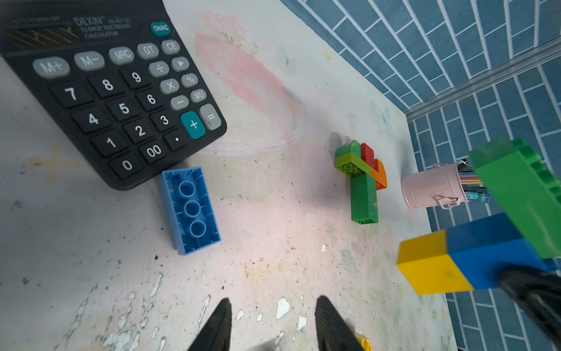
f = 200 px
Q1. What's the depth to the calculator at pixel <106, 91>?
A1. approximately 0.139 m

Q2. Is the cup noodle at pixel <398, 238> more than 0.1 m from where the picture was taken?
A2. cup noodle not found

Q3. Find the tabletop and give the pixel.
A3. <273, 243>

